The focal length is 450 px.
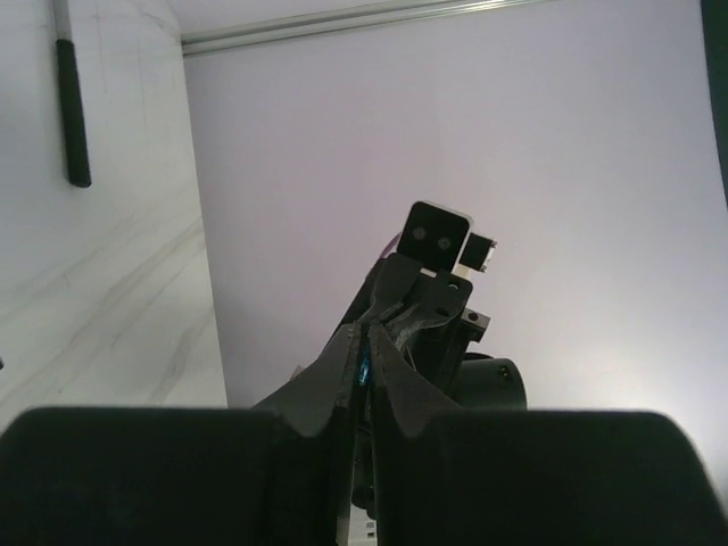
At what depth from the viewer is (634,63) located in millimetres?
748

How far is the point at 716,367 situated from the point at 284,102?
35.21 inches

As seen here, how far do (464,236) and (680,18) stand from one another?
76.6 centimetres

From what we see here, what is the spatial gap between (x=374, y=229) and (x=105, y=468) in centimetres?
75.0

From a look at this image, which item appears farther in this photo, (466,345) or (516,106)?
(516,106)

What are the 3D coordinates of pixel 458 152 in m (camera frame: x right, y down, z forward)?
(0.164, -0.210, 0.765)

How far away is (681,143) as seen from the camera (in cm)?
75.5

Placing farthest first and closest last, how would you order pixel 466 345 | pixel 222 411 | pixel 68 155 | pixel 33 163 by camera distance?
1. pixel 68 155
2. pixel 33 163
3. pixel 466 345
4. pixel 222 411

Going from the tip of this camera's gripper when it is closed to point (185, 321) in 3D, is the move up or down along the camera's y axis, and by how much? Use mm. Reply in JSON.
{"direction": "down", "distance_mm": 46}

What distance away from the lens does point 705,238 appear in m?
0.766

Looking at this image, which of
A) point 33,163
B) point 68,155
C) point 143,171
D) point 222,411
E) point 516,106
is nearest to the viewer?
point 222,411

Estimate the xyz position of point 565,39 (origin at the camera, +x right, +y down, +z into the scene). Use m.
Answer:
(0.344, -0.401, 0.749)

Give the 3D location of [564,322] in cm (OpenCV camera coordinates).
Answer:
(35.6, 8.4, 78.5)

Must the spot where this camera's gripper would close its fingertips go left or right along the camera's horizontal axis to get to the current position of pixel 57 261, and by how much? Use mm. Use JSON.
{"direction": "left", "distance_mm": 251}

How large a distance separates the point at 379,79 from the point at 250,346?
513mm

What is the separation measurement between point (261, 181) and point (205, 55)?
24.0 centimetres

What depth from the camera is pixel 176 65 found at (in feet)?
2.344

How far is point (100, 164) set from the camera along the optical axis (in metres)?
0.458

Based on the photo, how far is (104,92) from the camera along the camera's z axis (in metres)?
0.481

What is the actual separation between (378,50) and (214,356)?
22.81 inches

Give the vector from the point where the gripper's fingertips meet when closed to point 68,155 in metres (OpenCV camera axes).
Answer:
(-0.261, -0.126, 0.249)

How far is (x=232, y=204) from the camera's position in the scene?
770mm

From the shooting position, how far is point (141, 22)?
23.69 inches

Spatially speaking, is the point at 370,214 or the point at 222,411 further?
the point at 370,214

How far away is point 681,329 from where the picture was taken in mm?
781

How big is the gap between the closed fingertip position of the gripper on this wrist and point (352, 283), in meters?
0.628
